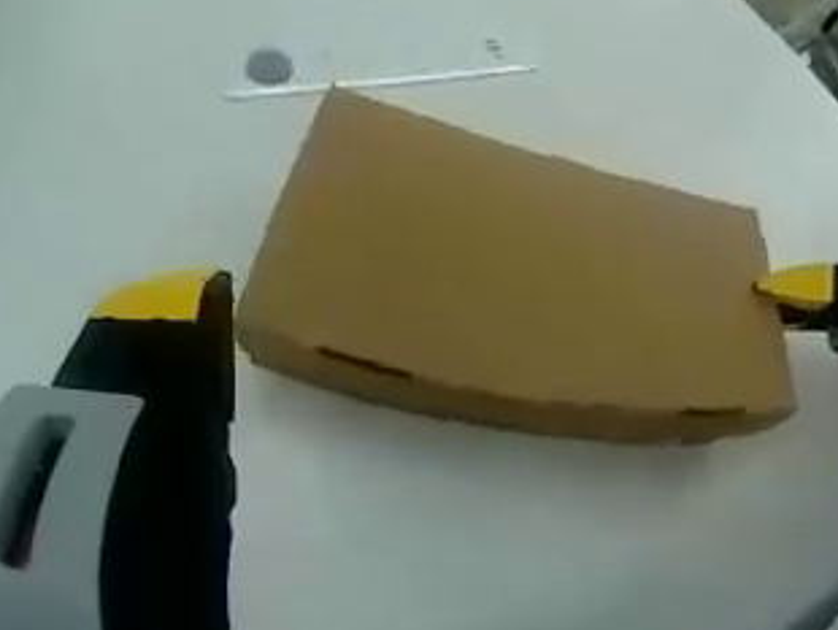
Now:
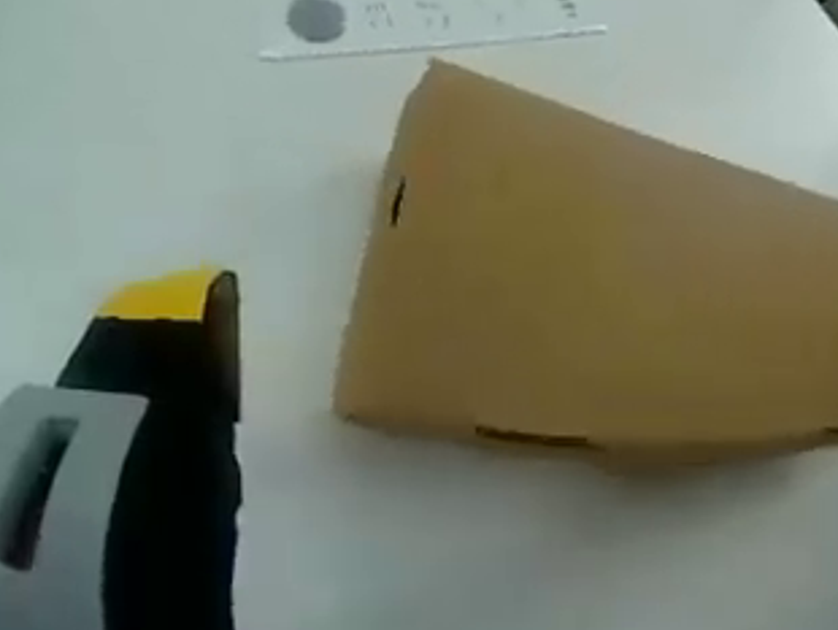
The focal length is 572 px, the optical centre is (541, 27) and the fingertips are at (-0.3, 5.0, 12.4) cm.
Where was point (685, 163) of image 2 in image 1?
[568, 174]
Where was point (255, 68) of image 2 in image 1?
[217, 108]
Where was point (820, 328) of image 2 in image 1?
[717, 316]
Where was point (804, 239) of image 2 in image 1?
[690, 239]
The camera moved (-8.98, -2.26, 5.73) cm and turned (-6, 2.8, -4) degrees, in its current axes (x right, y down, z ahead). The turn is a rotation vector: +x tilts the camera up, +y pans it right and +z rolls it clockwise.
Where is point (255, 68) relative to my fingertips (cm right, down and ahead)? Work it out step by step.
Match in image 1: (217, 108)
Lens distortion: too large to triangulate
Depth by eye ≈ 30.5 cm
Right of the camera ≈ -16.8 cm
Down from the camera ≈ 2.4 cm
From the fingertips = (right, down, depth) − fingertips = (-16.8, 2.4, 30.5) − (-0.3, 5.0, 12.4) = (-16.5, -2.6, 18.1) cm
Between the fingers? no
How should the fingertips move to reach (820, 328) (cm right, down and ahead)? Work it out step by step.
Match in image 1: (717, 316)
Lens distortion: too large to triangulate
Depth by eye ≈ 23.8 cm
Right of the camera ≈ 14.3 cm
Down from the camera ≈ 15.4 cm
From the fingertips = (right, down, depth) − fingertips = (14.3, 15.4, 23.8) − (-0.3, 5.0, 12.4) = (14.6, 10.4, 11.4) cm
Between the fingers? no
